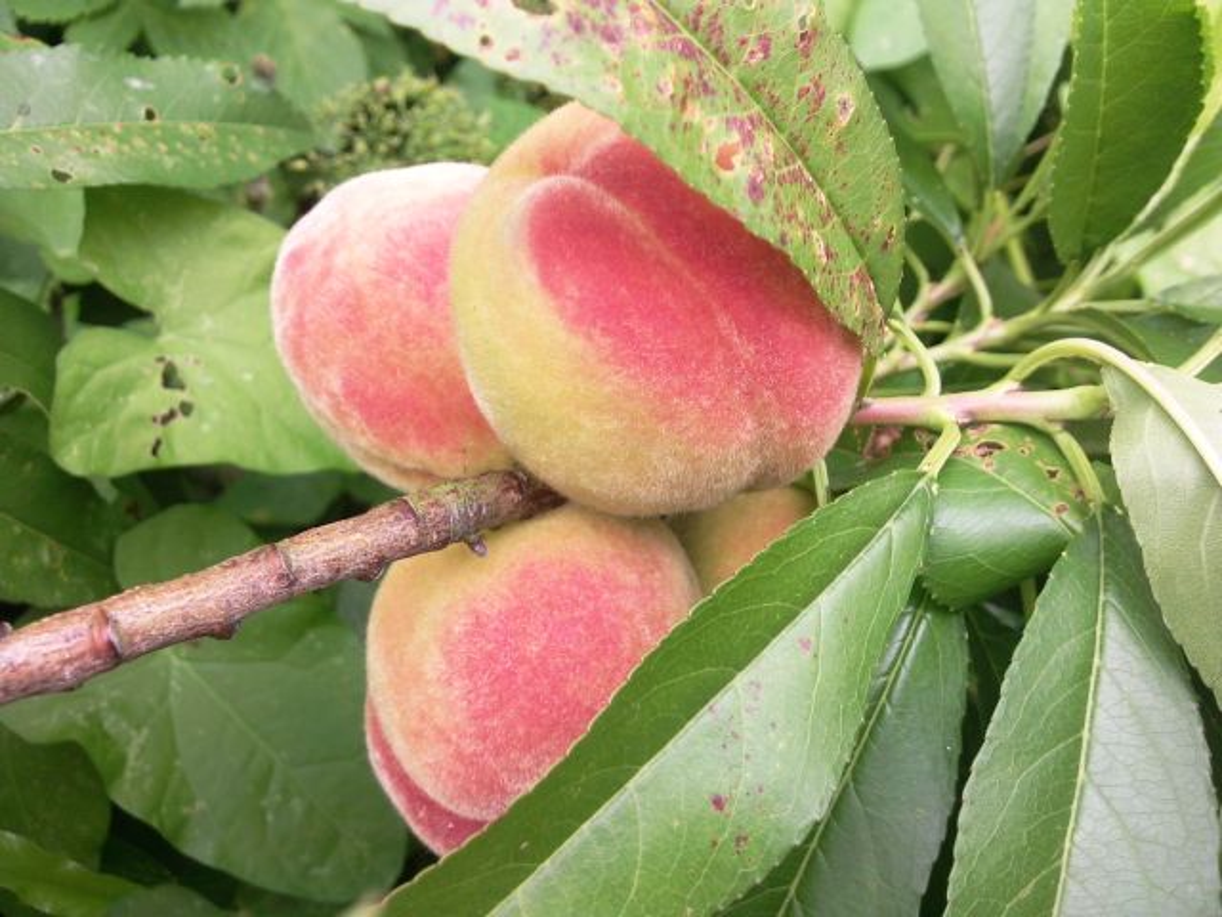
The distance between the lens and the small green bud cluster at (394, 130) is 41.7 centimeters.
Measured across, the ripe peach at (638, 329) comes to 5.9 centimeters.
